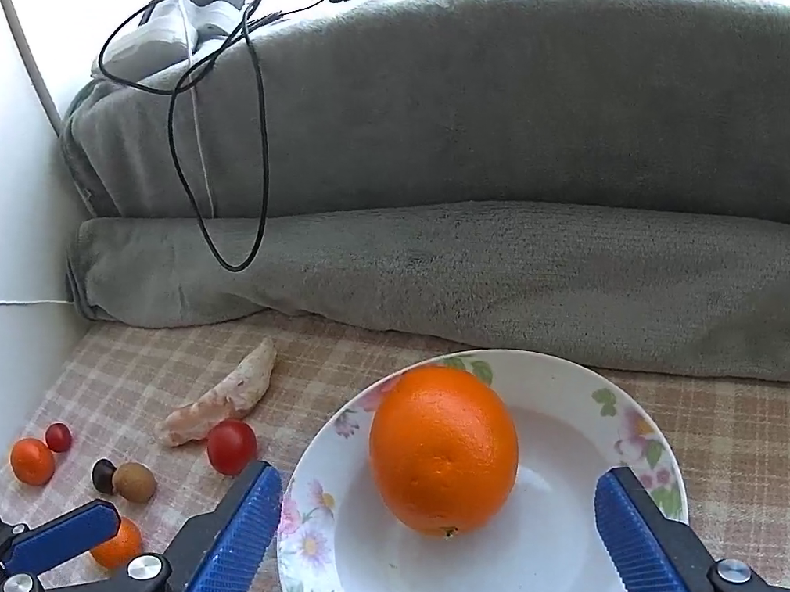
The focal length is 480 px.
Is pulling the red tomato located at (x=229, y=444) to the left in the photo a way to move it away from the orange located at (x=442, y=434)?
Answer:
yes
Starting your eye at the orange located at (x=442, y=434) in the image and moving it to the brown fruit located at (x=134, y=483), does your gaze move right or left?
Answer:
left
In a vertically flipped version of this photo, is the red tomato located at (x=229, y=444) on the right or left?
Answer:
left
